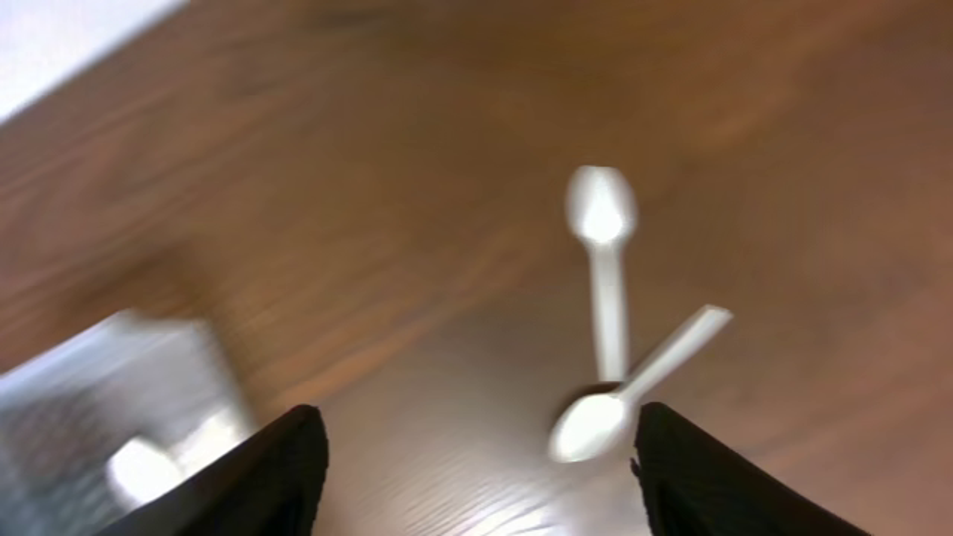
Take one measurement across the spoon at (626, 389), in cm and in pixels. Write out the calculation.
Real span ≈ 17.1 cm
Endpoints: (556, 460), (711, 305)
Span in the image = √((711 − 556)² + (460 − 305)²) = 219 px
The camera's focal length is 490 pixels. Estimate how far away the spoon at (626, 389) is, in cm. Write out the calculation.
Depth = focal length × real span ÷ span in the image = 490 × 17.1 ÷ 219 = 38.3 cm
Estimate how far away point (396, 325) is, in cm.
38.6
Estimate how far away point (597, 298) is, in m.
0.38
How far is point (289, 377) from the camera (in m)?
0.39
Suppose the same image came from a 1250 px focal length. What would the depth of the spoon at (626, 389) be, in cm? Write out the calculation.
Depth = focal length × real span ÷ span in the image = 1250 × 17.1 ÷ 219 = 97.6 cm
